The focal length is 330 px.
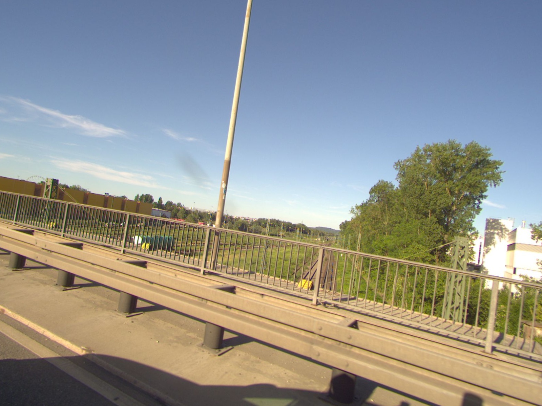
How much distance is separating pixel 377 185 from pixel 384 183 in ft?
12.8

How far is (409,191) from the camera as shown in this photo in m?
79.9

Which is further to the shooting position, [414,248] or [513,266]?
[513,266]

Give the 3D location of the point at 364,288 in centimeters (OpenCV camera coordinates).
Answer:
(1993, 1762, 7104)

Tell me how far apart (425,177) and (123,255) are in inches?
3262

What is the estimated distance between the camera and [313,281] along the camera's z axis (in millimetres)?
72402

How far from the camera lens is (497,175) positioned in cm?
7697

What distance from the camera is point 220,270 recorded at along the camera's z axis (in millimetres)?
64086

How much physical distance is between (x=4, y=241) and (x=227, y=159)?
4.08 meters

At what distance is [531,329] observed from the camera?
20983 mm

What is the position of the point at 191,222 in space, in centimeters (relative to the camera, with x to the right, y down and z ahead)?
(-169, 40, 708)

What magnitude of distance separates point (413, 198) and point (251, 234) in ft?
268

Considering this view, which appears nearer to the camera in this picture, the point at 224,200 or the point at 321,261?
the point at 321,261

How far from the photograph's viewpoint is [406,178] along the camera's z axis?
80465 millimetres

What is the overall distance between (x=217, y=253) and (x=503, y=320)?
54623 mm

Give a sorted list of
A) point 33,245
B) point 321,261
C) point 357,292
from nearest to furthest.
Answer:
point 33,245
point 321,261
point 357,292

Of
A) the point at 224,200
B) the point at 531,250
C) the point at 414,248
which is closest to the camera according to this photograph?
the point at 224,200

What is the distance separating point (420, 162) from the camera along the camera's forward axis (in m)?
80.2

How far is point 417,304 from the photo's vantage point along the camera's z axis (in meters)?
43.1

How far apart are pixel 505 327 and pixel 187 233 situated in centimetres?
4795

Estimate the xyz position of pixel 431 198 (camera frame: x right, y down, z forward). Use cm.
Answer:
(3666, -100, 7711)

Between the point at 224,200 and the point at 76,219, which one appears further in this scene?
the point at 76,219

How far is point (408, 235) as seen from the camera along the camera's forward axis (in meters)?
47.1
